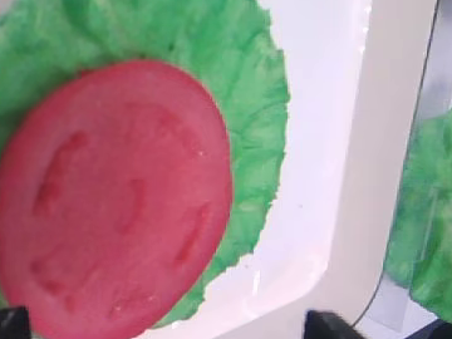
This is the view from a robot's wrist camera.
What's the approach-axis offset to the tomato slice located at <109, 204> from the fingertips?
5.0cm
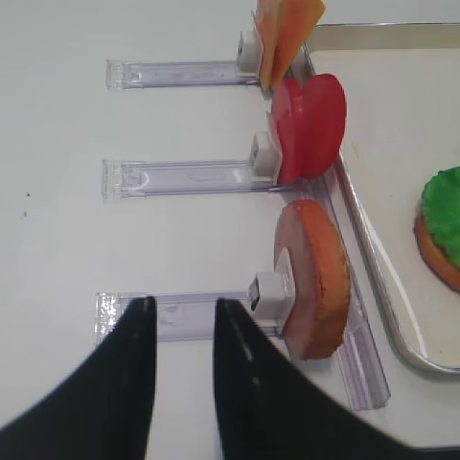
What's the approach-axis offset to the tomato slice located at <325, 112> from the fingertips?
24.4cm
